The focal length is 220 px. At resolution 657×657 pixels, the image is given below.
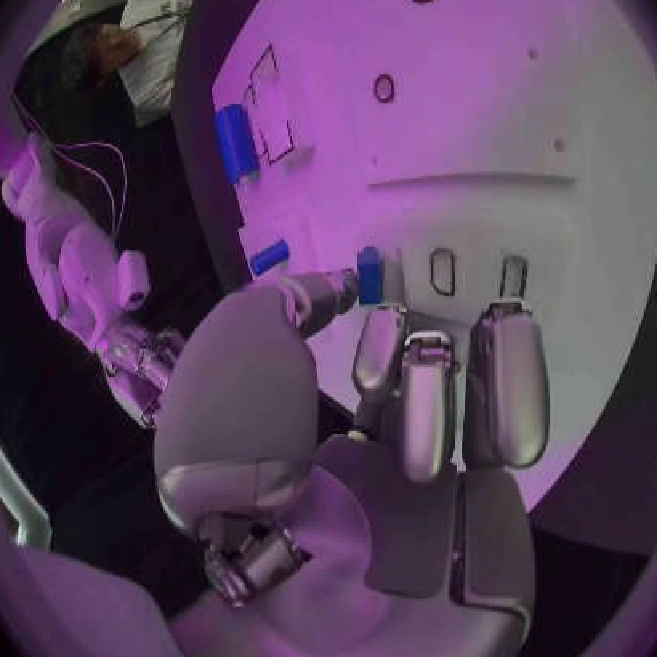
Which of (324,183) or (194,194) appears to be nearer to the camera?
(324,183)

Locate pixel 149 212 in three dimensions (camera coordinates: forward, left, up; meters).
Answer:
(0.414, 0.450, 0.222)

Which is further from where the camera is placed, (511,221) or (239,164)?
(239,164)

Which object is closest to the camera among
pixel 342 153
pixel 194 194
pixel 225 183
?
pixel 342 153

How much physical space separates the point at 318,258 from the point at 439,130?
0.417 feet

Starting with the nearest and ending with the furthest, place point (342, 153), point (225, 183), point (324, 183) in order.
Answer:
1. point (342, 153)
2. point (324, 183)
3. point (225, 183)

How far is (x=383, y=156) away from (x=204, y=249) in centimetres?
51.7

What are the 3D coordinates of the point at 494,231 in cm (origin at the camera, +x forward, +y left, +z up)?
(8.0, -7.7, 3.5)

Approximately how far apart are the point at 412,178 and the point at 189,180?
508mm

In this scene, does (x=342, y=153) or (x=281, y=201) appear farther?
(x=281, y=201)

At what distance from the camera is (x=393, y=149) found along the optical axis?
9.5 cm

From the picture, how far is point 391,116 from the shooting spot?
0.283 feet

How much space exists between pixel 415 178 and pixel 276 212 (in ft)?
0.487

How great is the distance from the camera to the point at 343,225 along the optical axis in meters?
0.149

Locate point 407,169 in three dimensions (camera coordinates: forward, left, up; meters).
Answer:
(0.094, -0.039, 0.064)

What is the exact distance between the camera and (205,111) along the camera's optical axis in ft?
0.753

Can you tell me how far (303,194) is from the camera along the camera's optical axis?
0.540ft

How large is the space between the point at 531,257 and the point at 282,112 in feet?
0.530

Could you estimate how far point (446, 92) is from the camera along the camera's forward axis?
0.063 m

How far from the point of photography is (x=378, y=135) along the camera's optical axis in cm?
9.6

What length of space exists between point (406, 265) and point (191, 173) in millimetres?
475

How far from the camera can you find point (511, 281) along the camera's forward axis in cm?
8.1

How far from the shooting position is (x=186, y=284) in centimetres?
49.7
